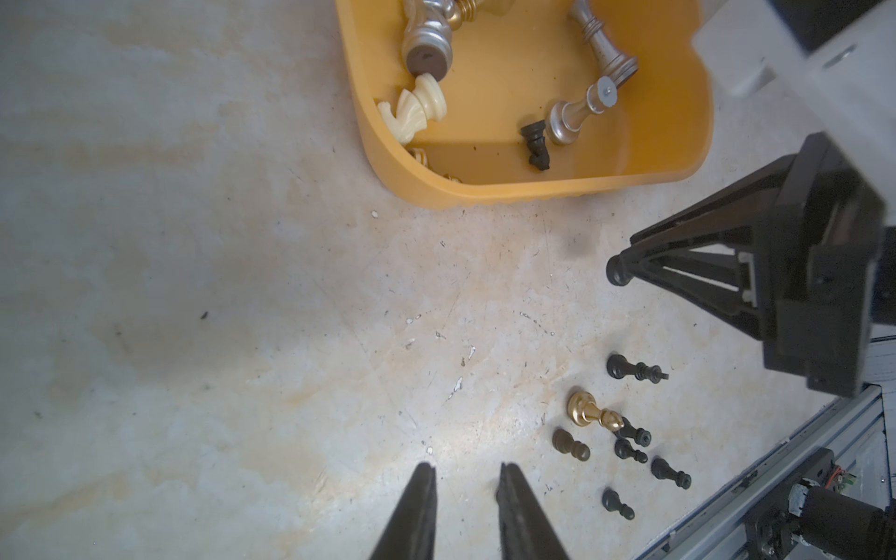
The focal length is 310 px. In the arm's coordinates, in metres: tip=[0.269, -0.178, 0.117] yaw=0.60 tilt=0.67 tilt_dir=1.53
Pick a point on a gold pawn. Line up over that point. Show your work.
Gold pawn: at (583, 411)
Spot straight below the gripper: (383, 391)
Gap right in the picture ~ 0.147 m
Gap up in the picture ~ -0.026 m
Picture right, in the arm's axes = (cos(yaw), sin(yaw)) = (cos(0.60), sin(0.60)) = (0.825, 0.565)
Picture up, in the arm's axes = (-sin(yaw), cos(yaw)) = (-0.565, 0.825)
Move = gap right * picture right + gap up * picture up = 0.147 * (0.825, 0.565) + (-0.026) * (-0.565, 0.825) = (0.136, 0.062) m
Goal = tip + move = (0.269, -0.178) + (0.136, 0.062) = (0.405, -0.116) m
Length of the move = sqrt(0.136**2 + 0.062**2) = 0.149 m
Already lined up (within 0.02 m)? 0.149 >= 0.02, so no
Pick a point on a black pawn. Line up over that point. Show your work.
Black pawn: at (611, 500)
Spot straight below the gripper: (383, 391)
Gap right in the picture ~ 0.184 m
Gap up in the picture ~ -0.099 m
Picture right, in the arm's axes = (cos(yaw), sin(yaw)) = (cos(0.60), sin(0.60)) = (0.825, 0.565)
Picture up, in the arm's axes = (-sin(yaw), cos(yaw)) = (-0.565, 0.825)
Move = gap right * picture right + gap up * picture up = 0.184 * (0.825, 0.565) + (-0.099) * (-0.565, 0.825) = (0.208, 0.022) m
Goal = tip + move = (0.269, -0.178) + (0.208, 0.022) = (0.477, -0.156) m
Length of the move = sqrt(0.208**2 + 0.022**2) = 0.209 m
Already lined up (within 0.02 m)? 0.209 >= 0.02, so no
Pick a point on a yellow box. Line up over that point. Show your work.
Yellow box: at (524, 63)
Spot straight below the gripper: (383, 391)
Gap right in the picture ~ 0.099 m
Gap up in the picture ~ 0.215 m
Picture right, in the arm's axes = (cos(yaw), sin(yaw)) = (cos(0.60), sin(0.60)) = (0.825, 0.565)
Picture up, in the arm's axes = (-sin(yaw), cos(yaw)) = (-0.565, 0.825)
Move = gap right * picture right + gap up * picture up = 0.099 * (0.825, 0.565) + 0.215 * (-0.565, 0.825) = (-0.040, 0.233) m
Goal = tip + move = (0.269, -0.178) + (-0.040, 0.233) = (0.229, 0.055) m
Length of the move = sqrt((-0.040)**2 + 0.233**2) = 0.236 m
Already lined up (within 0.02 m)? 0.236 >= 0.02, so no
